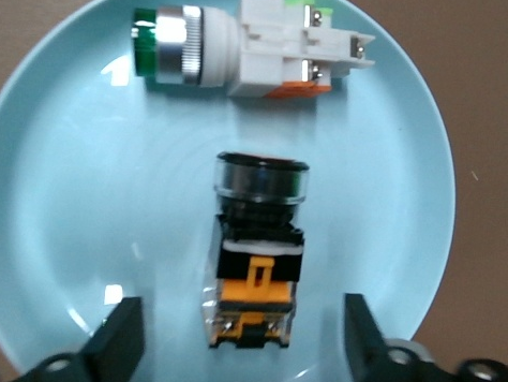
Right now, the light blue plate at [90, 196] is 7.5 centimetres from the gripper tips.
